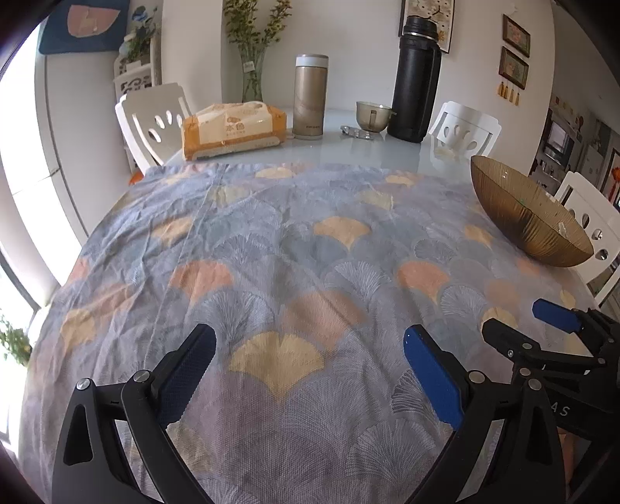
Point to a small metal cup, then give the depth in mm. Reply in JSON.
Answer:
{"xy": [372, 114], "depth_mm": 538}

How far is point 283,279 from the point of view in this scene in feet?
0.600

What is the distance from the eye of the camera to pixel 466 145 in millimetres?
661

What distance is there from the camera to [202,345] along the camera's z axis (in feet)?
0.319

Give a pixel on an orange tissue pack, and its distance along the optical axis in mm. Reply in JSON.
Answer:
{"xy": [232, 130], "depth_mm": 359}

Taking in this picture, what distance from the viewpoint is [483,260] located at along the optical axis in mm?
218

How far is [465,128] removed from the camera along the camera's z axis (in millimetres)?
663

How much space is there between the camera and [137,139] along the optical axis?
15.96 inches

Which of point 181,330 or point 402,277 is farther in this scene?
point 402,277

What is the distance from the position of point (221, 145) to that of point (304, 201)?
0.218m

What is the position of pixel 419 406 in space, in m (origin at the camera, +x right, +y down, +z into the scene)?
(0.069, 0.091, 0.114)

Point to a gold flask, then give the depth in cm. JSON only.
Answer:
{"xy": [310, 97], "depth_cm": 41.1}

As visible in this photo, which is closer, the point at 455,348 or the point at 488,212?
the point at 455,348

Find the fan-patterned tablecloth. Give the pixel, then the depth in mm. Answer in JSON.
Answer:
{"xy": [279, 248], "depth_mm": 208}

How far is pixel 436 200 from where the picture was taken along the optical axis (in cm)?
30.6

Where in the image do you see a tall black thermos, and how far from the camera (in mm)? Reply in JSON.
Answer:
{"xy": [416, 77], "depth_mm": 433}

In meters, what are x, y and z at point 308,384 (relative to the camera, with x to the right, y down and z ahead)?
(0.001, 0.073, 0.126)

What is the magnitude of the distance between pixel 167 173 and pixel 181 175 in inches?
1.50

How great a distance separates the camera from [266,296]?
0.558 feet

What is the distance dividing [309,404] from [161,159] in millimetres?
642

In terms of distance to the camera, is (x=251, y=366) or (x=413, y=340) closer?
(x=413, y=340)

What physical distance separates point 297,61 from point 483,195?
0.424m
